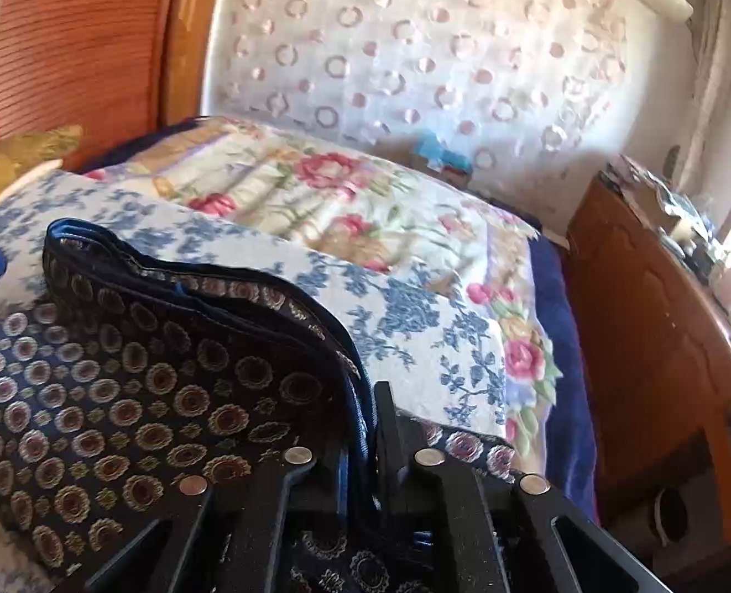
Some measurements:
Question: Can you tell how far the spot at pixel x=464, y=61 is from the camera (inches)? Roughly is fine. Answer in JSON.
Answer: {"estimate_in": 56}

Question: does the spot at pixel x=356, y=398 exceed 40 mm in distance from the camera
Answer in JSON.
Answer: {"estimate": true}

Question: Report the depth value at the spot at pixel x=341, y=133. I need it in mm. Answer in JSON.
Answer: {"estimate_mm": 1838}

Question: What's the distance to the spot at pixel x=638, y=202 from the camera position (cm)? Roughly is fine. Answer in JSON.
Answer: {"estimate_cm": 116}

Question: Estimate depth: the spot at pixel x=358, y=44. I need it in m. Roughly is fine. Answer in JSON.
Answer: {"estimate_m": 1.48}

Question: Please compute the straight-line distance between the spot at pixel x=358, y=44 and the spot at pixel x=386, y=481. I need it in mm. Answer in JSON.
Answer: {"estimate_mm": 1995}

